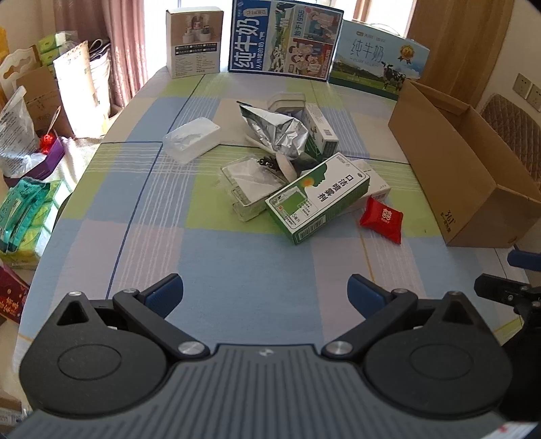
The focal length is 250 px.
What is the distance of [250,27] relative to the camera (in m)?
0.50

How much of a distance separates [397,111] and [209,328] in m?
0.54

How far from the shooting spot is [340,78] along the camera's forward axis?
618mm

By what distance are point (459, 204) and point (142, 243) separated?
42.3 cm

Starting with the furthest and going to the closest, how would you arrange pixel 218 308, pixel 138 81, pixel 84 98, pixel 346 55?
pixel 138 81 > pixel 84 98 > pixel 346 55 > pixel 218 308

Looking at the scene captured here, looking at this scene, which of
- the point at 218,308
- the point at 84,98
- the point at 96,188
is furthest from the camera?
the point at 84,98

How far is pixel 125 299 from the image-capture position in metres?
0.08

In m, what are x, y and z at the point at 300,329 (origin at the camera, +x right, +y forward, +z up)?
(0.033, 0.225, -0.111)

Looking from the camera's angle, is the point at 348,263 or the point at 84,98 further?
the point at 84,98

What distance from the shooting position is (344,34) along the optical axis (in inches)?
20.25

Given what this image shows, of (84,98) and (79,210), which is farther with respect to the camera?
(84,98)

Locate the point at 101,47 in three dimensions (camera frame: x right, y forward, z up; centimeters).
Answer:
(-91.9, 94.6, 93.3)

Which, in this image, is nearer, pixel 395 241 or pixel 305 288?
pixel 305 288

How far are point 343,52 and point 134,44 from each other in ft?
4.36

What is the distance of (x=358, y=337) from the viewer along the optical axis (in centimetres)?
6.3

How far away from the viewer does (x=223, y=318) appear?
22.5 cm

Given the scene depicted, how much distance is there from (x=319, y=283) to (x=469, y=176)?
258 mm

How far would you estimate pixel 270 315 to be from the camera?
23.2 centimetres

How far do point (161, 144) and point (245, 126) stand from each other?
15.3 centimetres

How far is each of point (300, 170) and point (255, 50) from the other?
0.42m

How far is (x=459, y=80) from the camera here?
677mm

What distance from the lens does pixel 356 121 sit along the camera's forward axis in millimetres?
508

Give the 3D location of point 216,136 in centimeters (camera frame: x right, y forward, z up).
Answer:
(-7.8, 38.1, 12.3)
